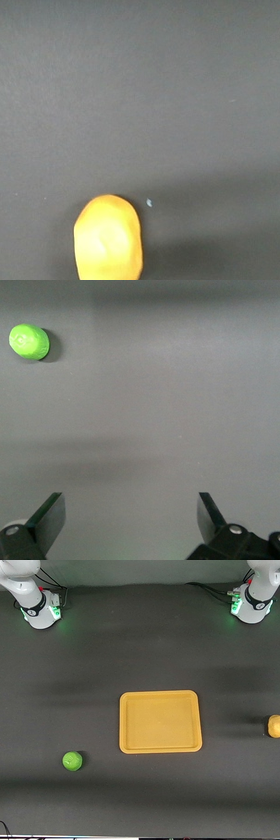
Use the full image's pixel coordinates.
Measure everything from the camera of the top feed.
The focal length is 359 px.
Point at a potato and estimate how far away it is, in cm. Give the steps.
Location: (107, 249)
Edges: (74, 250), (142, 245)
Span in pixels = sqrt((142 - 74)^2 + (250 - 245)^2) = 68 px
True span: about 5.8 cm
Depth = focal length * true span / span in pixels = 359 * 5.8 / 68 = 30.6 cm
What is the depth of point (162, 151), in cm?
33.7
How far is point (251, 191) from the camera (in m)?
0.345
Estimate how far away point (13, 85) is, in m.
0.325
